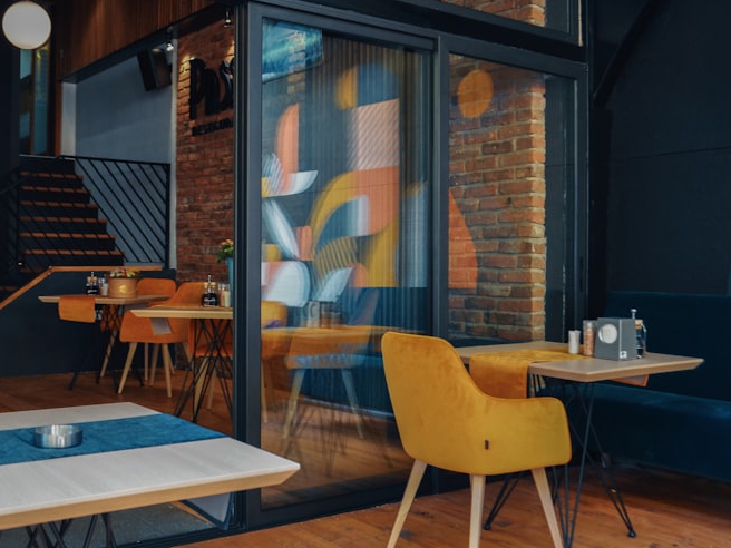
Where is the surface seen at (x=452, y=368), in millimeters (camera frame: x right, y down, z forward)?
(319, 346, 3161)

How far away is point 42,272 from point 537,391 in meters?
5.61

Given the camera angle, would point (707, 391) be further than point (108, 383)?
No

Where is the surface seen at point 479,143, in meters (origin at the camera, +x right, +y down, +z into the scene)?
(0.63, -0.73, 4.76)

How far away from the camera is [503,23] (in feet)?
15.4

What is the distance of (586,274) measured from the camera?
5271 millimetres

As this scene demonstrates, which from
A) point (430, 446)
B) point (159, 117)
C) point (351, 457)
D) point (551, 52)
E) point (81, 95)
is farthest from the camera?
point (81, 95)

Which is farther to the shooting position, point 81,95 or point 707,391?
point 81,95

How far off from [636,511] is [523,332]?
1.13 meters

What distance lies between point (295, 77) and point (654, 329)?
2.50m

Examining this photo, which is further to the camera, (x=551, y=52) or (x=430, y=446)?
(x=551, y=52)

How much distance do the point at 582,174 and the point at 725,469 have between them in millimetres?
1969

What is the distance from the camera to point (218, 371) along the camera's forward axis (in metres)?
6.16

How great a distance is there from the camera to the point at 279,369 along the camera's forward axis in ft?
12.5

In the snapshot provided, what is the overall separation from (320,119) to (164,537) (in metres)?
1.98

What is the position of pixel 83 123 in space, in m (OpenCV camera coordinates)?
(-3.97, -2.12, 11.67)

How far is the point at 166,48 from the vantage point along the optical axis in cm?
892

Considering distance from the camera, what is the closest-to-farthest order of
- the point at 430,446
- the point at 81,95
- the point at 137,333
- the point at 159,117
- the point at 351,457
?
the point at 430,446, the point at 351,457, the point at 137,333, the point at 159,117, the point at 81,95

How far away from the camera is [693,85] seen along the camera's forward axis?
16.1 feet

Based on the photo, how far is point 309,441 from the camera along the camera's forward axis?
12.9 ft

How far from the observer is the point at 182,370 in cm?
843

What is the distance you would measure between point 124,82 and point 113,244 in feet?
7.06

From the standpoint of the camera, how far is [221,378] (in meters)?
5.85
